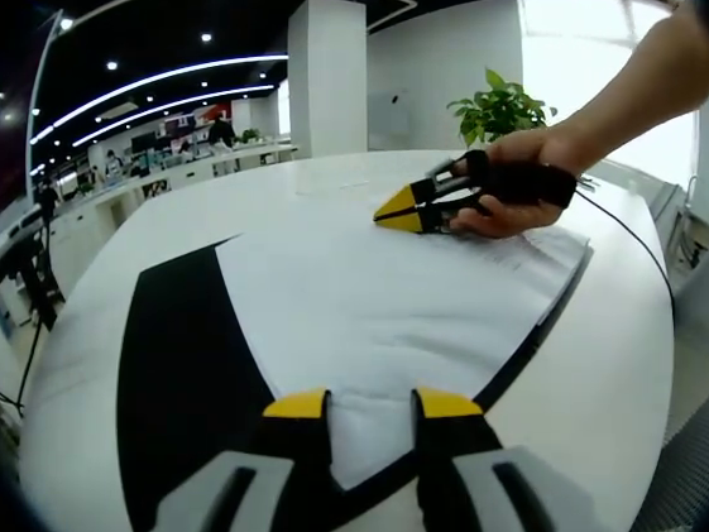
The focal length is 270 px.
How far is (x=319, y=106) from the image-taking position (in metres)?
2.477

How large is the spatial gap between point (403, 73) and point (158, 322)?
3.798 meters

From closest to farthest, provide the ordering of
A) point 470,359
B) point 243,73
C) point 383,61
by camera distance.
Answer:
point 470,359
point 383,61
point 243,73

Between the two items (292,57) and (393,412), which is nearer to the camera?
(393,412)

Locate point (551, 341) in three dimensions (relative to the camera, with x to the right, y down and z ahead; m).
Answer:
(0.132, 0.051, 0.138)

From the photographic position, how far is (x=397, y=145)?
3.336 m

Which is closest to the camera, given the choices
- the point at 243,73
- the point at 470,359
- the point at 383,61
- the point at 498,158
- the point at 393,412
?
the point at 393,412

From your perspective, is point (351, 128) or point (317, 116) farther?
point (351, 128)

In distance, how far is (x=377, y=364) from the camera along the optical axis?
13.7cm

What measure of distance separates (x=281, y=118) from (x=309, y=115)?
4.218 meters

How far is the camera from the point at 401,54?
2744 millimetres

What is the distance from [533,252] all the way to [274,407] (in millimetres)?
259

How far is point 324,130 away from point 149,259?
276.9cm

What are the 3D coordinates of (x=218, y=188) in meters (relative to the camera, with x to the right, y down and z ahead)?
(-0.384, -0.215, 0.654)

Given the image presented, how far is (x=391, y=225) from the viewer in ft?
0.913

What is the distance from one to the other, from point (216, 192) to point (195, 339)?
565mm

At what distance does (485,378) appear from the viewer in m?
0.121

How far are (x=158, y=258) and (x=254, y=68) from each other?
6.798 metres

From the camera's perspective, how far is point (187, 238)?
337 mm

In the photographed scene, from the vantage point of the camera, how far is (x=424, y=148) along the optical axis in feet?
9.844

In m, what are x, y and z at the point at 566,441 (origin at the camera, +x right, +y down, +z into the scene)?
(0.104, 0.088, 0.077)

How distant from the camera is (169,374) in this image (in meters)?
0.132

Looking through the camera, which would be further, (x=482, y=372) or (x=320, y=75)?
(x=320, y=75)
